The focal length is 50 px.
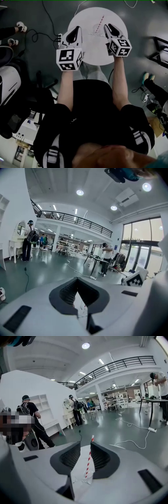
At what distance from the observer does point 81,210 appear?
190.78 inches

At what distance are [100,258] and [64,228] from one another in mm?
3947

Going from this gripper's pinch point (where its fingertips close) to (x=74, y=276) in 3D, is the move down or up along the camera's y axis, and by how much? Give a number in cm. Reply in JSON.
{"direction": "down", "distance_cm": 79.3}

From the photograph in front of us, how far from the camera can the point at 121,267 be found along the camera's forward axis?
10.743 feet

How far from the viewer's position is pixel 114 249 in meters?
4.368

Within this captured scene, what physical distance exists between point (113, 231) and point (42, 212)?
7554mm

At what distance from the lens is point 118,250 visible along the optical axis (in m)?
3.978

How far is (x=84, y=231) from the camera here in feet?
13.549

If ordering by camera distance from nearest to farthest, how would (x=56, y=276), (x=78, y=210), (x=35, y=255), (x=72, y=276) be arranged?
(x=56, y=276) → (x=72, y=276) → (x=35, y=255) → (x=78, y=210)

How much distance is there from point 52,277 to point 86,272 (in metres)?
1.448

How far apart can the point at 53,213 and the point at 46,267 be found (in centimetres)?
474.8

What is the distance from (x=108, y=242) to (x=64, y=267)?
4.617m

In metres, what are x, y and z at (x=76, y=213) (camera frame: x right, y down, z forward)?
(-0.830, -5.127, 5.497)

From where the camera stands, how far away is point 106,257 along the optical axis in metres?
2.295

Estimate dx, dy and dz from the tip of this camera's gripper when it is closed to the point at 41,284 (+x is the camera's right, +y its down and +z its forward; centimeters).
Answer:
(-93.3, 69.3, 66.1)

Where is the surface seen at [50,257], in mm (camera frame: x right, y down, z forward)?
(-1963, 339, 2471)

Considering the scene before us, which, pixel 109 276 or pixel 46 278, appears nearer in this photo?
pixel 46 278

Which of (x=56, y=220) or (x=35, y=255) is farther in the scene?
(x=56, y=220)

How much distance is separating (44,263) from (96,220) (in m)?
5.631

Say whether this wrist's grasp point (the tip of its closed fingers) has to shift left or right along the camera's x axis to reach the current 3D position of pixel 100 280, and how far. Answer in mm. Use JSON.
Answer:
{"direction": "right", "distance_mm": 688}

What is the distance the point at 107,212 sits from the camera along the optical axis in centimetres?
426.3

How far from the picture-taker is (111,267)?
149.42 inches

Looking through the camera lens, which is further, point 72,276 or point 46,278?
point 72,276

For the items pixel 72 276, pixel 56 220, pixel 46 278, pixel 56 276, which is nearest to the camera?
pixel 46 278

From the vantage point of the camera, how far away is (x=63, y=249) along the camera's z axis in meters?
3.505

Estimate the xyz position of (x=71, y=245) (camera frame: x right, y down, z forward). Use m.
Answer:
(-1.244, -0.725, 4.902)

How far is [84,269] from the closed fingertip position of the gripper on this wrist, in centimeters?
240.7
